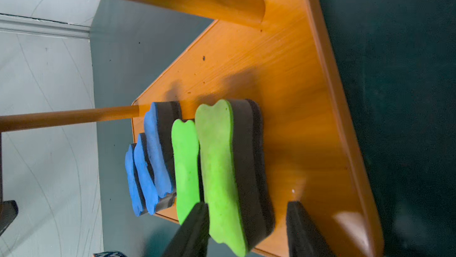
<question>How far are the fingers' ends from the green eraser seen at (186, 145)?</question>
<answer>6.5 centimeters</answer>
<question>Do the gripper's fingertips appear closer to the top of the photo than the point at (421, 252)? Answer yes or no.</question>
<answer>yes</answer>
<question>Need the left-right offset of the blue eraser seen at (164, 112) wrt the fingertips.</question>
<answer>7.1 centimeters to the left</answer>
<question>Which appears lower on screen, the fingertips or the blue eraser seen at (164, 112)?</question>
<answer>the fingertips</answer>
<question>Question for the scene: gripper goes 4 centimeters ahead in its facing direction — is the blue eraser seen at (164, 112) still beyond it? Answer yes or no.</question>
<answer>yes</answer>
